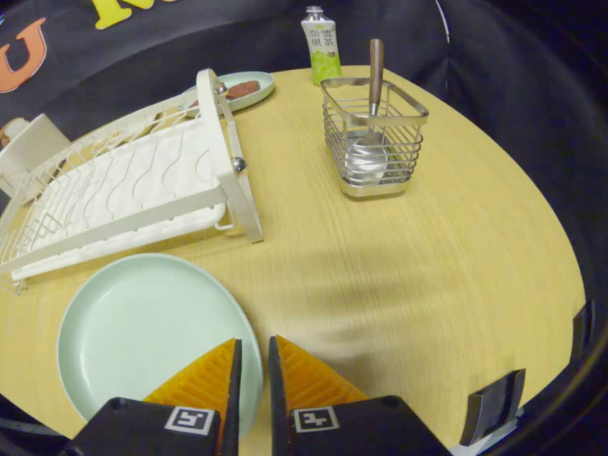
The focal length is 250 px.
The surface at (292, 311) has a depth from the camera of 17 centimeters.
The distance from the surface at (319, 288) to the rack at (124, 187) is 29 centimeters.
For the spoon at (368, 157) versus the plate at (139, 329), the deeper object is the spoon.
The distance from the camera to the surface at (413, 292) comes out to 18 centimeters.
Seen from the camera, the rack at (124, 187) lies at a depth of 27 centimeters.
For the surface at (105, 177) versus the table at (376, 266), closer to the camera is the table at (376, 266).
